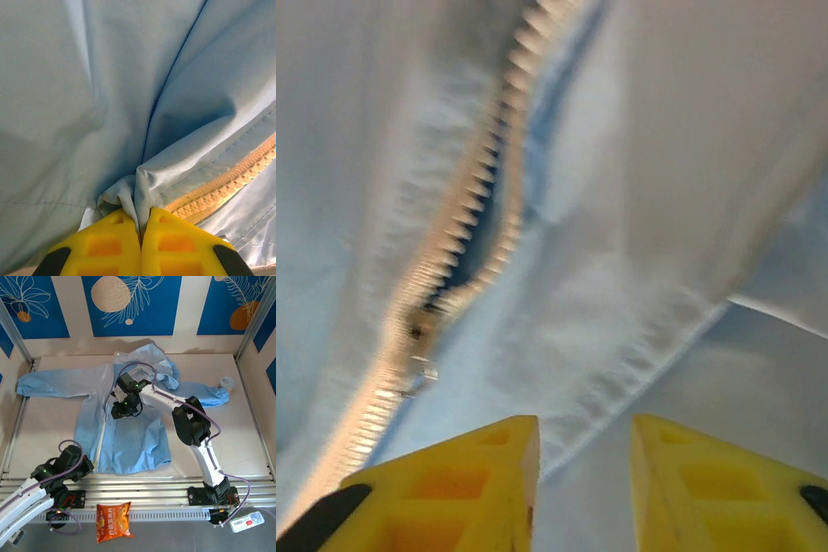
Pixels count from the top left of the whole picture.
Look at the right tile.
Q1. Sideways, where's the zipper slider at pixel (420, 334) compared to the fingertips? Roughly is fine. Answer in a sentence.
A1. Compared with the fingertips, the zipper slider at pixel (420, 334) sits off to the side by 5 centimeters to the left.

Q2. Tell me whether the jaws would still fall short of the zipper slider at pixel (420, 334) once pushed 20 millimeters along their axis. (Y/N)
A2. Y.

